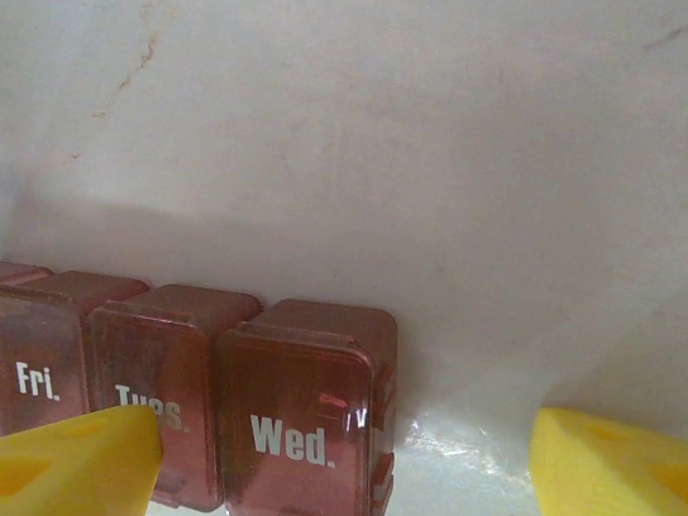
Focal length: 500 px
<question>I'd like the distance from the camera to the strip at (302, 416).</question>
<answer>81mm.</answer>
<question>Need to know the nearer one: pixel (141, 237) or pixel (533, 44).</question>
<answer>Pixel (533, 44).</answer>
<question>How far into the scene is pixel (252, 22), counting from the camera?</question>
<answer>93mm.</answer>
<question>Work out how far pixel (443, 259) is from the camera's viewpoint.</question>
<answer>91mm.</answer>
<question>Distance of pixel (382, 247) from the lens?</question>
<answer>94mm.</answer>
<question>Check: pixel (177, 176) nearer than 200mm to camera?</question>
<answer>Yes.</answer>
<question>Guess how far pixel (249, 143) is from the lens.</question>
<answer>98mm.</answer>
